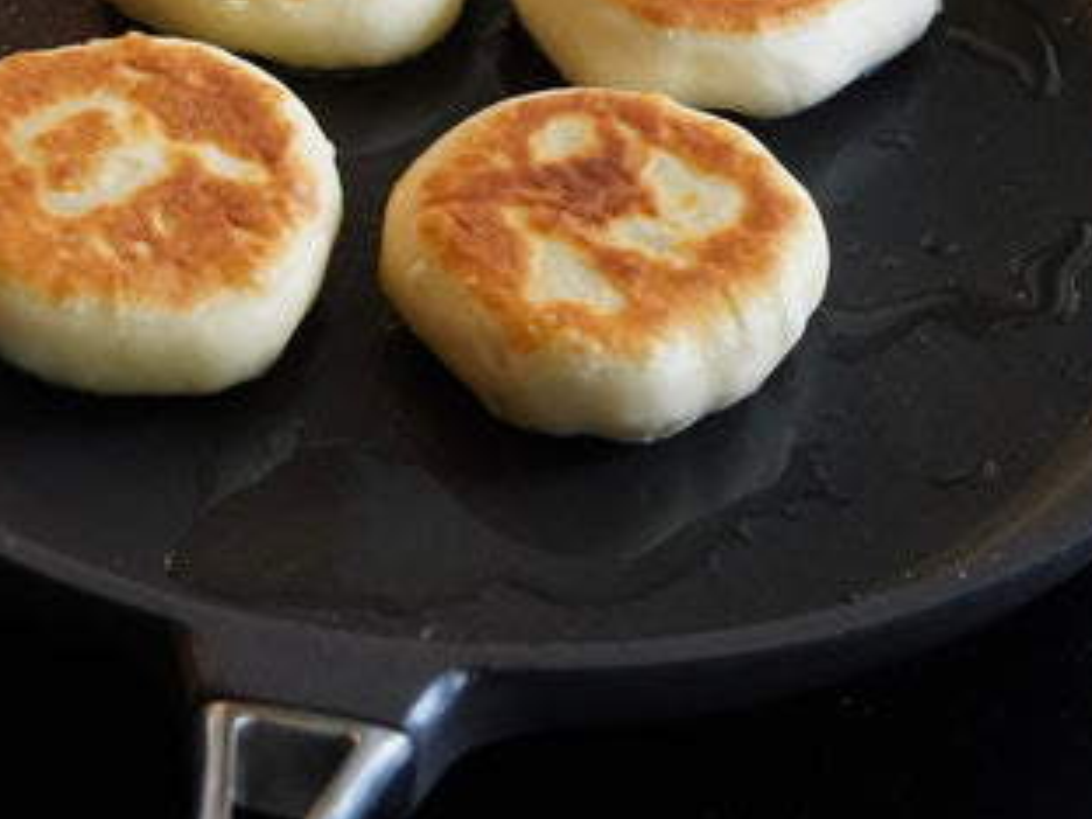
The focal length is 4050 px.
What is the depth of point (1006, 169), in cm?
71.9
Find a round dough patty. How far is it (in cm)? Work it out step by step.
Position in the image: (603, 260)
Edges: (383, 239), (824, 281)
Apparent size = √((824 - 383)² + (281 - 239)²) = 443 px
True size ≈ 7.3 cm
Depth = focal length × true size / apparent size = 4050 × 7.3 / 443 = 66.7 cm
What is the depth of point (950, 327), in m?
0.69
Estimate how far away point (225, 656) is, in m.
0.57
